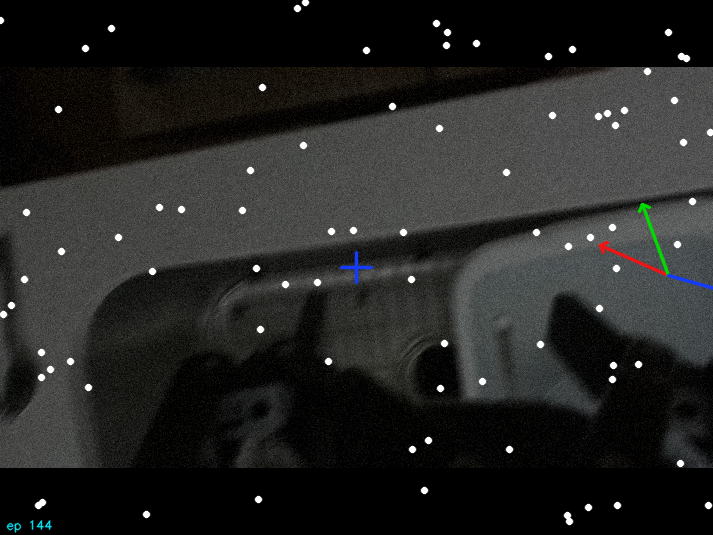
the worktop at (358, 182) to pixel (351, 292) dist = 25 cm
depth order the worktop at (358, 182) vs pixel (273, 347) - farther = the worktop at (358, 182)
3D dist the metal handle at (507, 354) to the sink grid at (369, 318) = 19 cm
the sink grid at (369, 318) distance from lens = 58 cm
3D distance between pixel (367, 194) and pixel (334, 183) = 3 cm
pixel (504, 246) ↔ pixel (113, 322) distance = 40 cm
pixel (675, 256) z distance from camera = 41 cm
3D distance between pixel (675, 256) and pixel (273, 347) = 46 cm
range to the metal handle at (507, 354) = 49 cm
